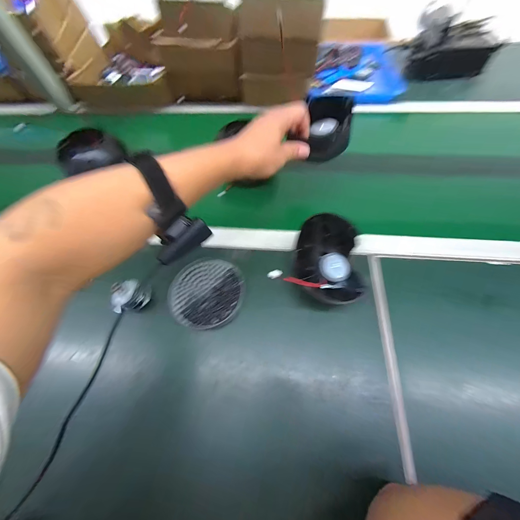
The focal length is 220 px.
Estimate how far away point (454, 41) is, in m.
0.548
